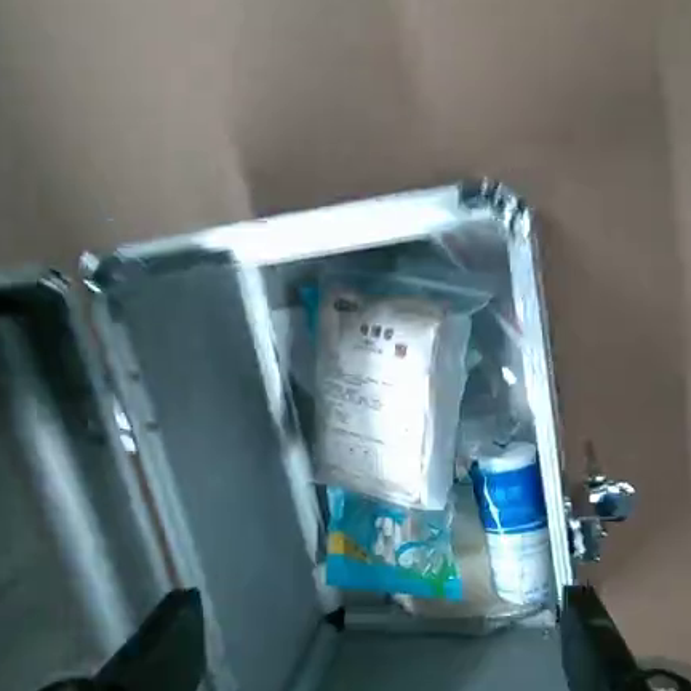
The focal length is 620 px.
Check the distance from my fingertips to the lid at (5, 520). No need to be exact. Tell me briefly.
6 inches from the fingertips.
